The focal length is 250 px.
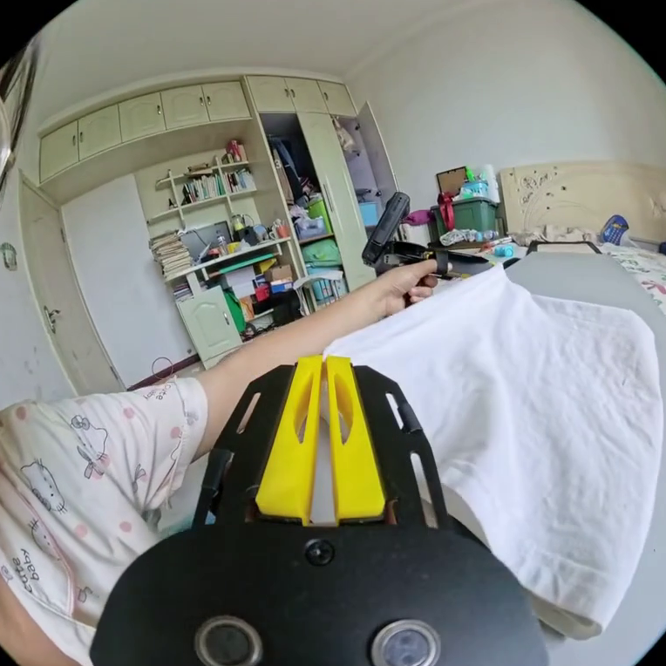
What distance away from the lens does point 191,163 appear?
88.07 inches

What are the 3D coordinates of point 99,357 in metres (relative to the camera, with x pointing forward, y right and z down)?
(1.746, -2.272, 0.165)

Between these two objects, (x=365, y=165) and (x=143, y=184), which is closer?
(x=143, y=184)

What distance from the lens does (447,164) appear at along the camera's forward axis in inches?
82.71

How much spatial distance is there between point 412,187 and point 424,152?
431 mm

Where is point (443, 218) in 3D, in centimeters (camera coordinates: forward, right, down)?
(206.7, 101.7, -107.4)

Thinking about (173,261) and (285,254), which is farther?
(285,254)

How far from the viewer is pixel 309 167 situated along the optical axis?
2.488m

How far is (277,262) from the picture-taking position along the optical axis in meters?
2.670

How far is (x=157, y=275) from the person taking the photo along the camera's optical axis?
7.194 feet

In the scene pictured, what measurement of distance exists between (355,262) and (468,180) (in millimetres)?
1483

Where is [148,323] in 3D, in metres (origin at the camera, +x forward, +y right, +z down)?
(2.191, -1.946, -0.151)

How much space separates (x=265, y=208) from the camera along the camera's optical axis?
100.20 inches

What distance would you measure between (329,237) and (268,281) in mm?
816

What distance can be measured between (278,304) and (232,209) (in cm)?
122.8

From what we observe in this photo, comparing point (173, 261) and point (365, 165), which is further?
point (365, 165)

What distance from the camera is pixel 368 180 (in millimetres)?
2886

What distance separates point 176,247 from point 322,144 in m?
1.923

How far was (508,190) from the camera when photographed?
1718mm

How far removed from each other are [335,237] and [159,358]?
2.348 meters

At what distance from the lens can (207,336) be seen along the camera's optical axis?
206.7cm
